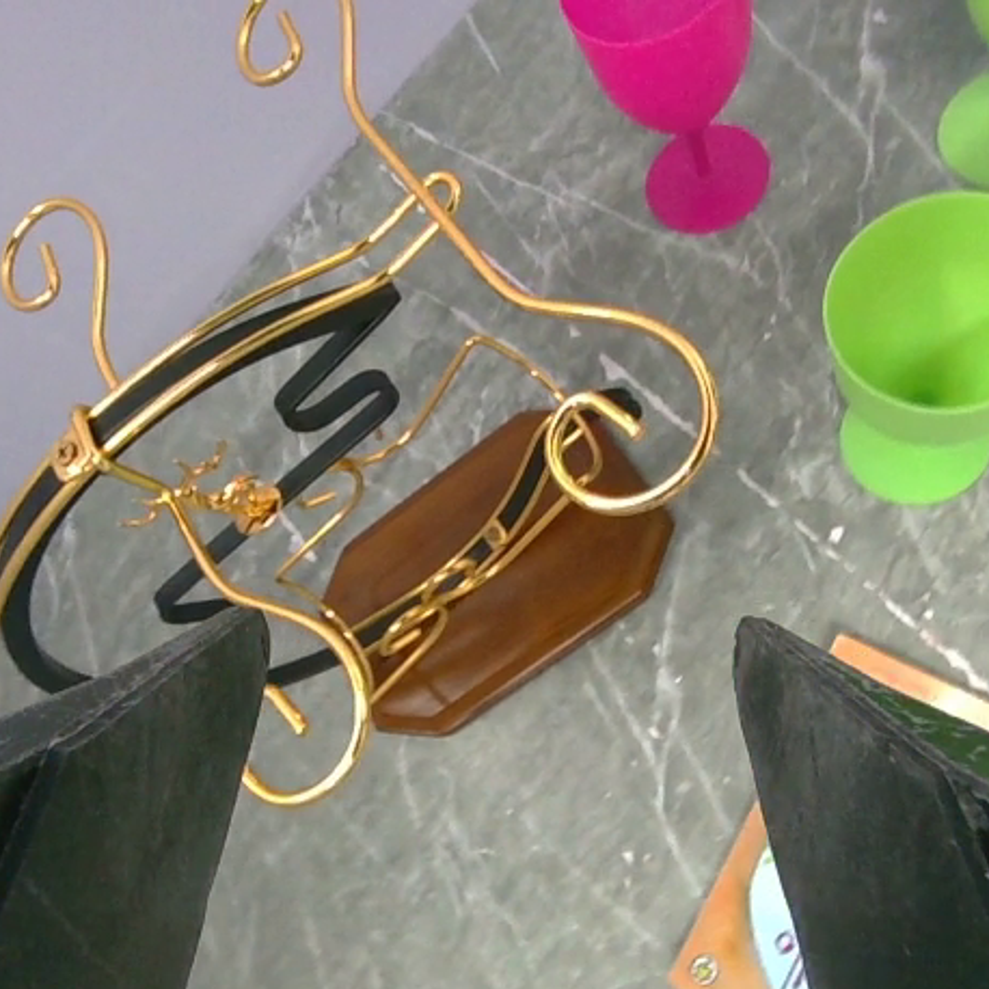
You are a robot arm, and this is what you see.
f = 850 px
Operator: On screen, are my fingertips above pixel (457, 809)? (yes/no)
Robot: Yes
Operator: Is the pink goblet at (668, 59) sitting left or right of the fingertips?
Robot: Right
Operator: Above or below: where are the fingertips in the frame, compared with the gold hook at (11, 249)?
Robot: Below
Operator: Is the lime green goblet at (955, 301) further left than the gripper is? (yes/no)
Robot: No
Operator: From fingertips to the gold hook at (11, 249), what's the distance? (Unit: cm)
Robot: Around 29.7 centimeters
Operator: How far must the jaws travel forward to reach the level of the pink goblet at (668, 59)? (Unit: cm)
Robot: Around 31.6 centimeters
